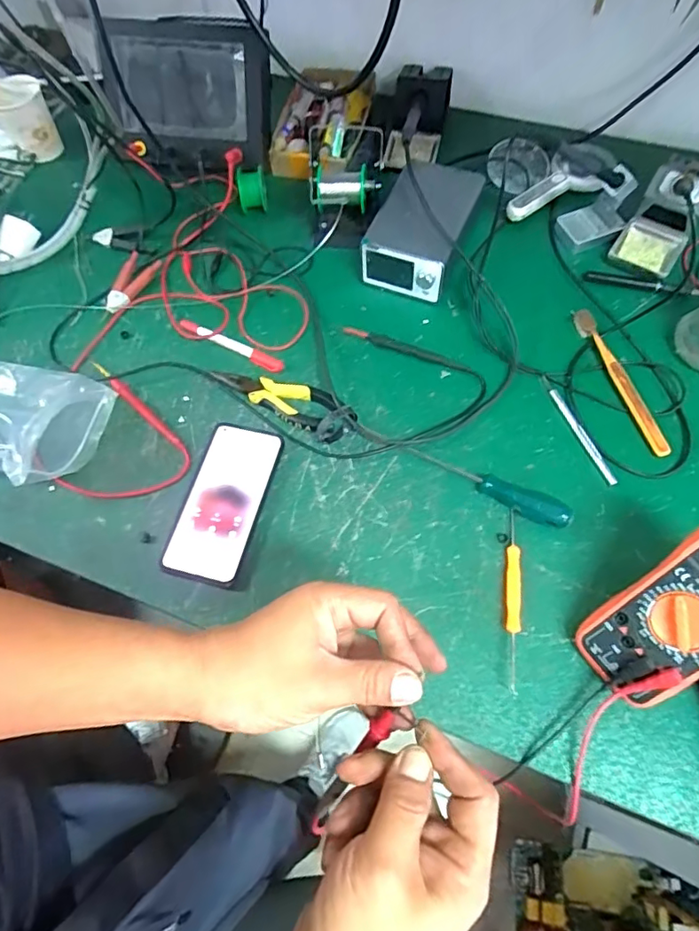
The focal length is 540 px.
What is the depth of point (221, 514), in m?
0.520
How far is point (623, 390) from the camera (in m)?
0.566
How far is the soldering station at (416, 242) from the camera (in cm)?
63.5
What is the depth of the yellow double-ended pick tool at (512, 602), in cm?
48.0
